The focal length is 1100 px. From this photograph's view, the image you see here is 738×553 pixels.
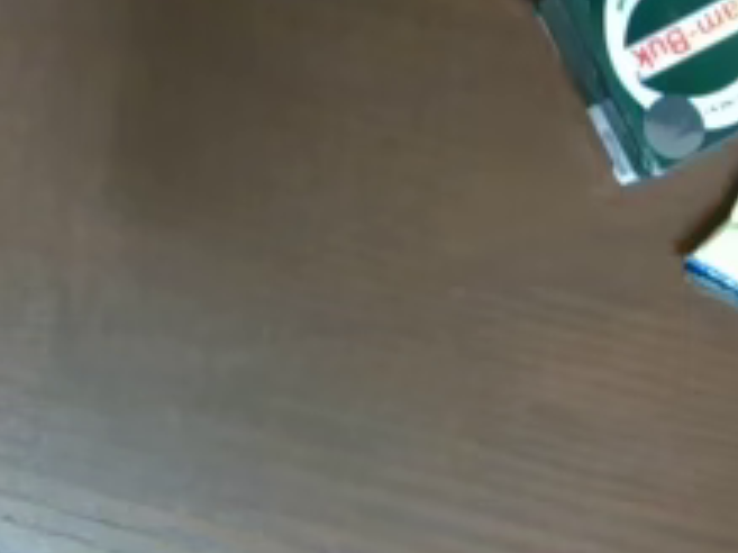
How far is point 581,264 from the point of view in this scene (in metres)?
0.330

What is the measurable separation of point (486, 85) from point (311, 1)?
0.188 ft

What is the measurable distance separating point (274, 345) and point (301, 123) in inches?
2.53

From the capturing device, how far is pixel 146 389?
0.996 ft

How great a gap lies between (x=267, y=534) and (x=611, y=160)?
0.149m

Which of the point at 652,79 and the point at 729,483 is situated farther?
the point at 729,483

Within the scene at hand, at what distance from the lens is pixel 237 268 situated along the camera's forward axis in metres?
0.310

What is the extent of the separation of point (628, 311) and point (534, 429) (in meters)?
0.045

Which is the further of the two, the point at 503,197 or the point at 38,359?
the point at 503,197

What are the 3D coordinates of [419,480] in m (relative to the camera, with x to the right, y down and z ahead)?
(0.014, 0.058, 0.318)

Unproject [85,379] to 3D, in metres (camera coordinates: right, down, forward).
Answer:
(-0.079, 0.029, 0.300)

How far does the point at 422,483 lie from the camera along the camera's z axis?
31.8 cm

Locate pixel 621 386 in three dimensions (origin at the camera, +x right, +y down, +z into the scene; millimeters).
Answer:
(73, 32, 331)

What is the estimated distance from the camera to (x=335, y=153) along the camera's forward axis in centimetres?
31.7

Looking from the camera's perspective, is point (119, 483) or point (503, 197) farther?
point (503, 197)

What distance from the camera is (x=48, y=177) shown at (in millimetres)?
300

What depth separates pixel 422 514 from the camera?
318mm

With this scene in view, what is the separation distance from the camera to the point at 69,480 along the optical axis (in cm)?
29.8

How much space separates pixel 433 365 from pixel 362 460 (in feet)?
0.111

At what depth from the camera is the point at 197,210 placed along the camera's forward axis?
30.8 cm
